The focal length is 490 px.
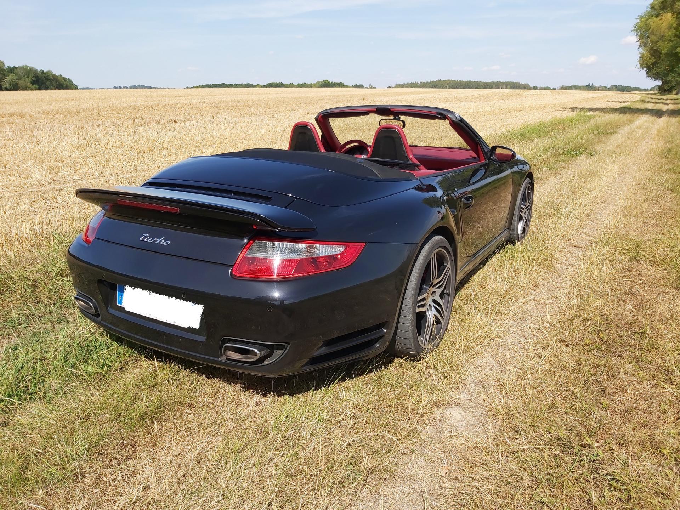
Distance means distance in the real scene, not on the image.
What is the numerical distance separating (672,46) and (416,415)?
3319 centimetres

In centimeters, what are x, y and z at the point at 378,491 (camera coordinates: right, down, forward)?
(15, 88, 184)

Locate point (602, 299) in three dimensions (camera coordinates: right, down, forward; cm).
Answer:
(185, 31, 345)

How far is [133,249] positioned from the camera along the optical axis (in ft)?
7.25

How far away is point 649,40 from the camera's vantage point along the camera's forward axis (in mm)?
46312

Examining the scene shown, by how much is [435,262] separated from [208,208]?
4.46 feet

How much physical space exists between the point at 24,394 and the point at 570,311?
3.22 meters

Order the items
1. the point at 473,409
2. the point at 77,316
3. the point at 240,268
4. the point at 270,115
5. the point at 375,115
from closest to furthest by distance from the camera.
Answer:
1. the point at 240,268
2. the point at 473,409
3. the point at 77,316
4. the point at 375,115
5. the point at 270,115

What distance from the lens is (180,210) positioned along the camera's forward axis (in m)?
2.04

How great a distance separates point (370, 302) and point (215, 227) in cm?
75

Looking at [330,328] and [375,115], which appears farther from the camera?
[375,115]

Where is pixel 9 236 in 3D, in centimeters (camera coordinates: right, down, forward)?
(-301, -17, 446)

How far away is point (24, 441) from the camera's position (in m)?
1.99

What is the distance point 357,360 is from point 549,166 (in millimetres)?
7542

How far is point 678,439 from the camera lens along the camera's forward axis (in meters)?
2.05

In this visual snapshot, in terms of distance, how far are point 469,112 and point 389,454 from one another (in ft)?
80.2

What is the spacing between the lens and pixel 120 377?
8.09 ft

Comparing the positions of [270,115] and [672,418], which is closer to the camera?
[672,418]

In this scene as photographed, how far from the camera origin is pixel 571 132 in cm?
1385

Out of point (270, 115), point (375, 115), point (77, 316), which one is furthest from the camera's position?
point (270, 115)

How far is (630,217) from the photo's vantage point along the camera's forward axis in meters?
5.50

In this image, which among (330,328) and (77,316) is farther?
(77,316)

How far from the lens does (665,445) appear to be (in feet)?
6.61
